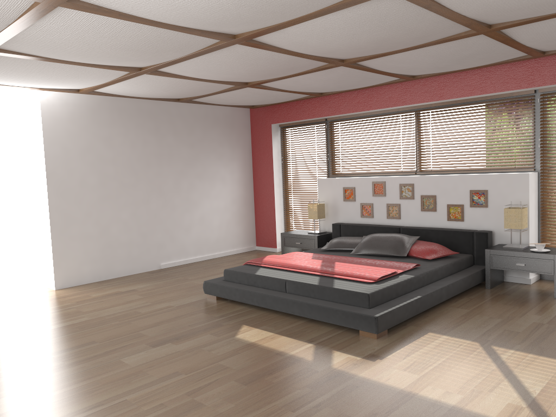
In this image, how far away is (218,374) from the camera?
3.20 m

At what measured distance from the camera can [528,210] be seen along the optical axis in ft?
16.9

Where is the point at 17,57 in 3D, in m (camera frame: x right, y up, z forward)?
(-2.15, 1.25, 3.97)

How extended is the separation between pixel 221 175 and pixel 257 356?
15.1ft

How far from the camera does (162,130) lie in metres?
6.94

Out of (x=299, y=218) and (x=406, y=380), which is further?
(x=299, y=218)

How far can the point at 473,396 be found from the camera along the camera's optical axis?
275cm

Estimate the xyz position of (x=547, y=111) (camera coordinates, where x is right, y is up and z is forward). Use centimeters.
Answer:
(290, 105, 519)

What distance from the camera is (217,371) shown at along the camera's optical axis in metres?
3.26

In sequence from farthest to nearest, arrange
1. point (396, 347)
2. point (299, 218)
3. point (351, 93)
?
point (299, 218) → point (351, 93) → point (396, 347)

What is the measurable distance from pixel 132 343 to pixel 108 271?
2.76 meters

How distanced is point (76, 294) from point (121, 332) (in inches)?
70.5

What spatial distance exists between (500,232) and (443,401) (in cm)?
318

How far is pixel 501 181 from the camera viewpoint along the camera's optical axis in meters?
5.31

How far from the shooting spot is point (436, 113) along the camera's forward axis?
6122 millimetres

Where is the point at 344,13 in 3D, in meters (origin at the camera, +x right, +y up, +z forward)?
(0.45, 1.30, 3.22)

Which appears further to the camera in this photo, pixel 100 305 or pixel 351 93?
pixel 351 93

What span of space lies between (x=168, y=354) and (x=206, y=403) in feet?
2.93

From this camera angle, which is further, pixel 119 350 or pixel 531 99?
pixel 531 99

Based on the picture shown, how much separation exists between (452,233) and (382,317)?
88.6 inches

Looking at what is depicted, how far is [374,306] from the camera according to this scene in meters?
3.97

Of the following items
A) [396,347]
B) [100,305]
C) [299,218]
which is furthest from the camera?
[299,218]

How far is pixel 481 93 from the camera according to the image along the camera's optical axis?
548cm
